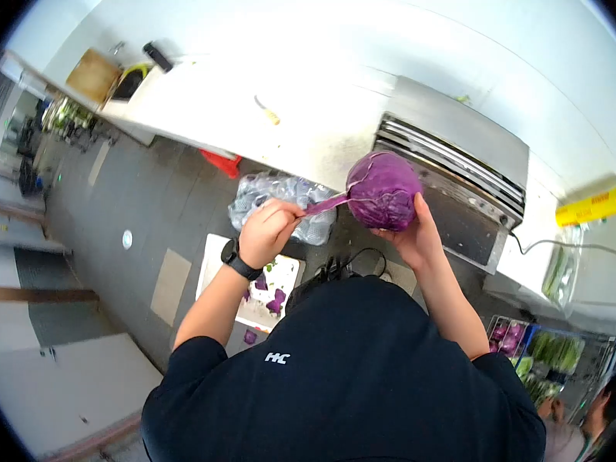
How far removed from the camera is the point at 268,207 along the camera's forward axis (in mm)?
351

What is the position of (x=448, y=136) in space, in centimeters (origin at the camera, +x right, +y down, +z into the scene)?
(41.4, -28.0, 56.8)

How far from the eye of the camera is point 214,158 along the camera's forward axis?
5.686ft

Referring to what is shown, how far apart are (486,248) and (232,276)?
64.9 centimetres

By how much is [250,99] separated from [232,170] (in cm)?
90.2

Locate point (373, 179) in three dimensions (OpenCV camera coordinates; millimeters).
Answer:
(94, -74, 324)

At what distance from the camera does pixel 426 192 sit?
57.7cm

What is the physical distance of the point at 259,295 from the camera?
148.1cm

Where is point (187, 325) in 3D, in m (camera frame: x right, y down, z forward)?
(-0.215, 0.168, 0.356)

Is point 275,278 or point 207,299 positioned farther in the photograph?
point 275,278

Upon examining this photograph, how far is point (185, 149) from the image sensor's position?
1.879m

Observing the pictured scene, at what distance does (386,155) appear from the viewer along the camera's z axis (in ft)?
1.078

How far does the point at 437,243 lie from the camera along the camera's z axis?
338mm

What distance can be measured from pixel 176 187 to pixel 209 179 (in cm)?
35.9

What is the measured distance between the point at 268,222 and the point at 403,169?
21.3 cm

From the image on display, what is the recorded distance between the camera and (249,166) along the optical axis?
172.2 centimetres

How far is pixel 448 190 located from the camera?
0.560 metres

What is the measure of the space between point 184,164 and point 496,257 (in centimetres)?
223.4

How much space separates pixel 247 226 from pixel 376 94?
0.746 metres
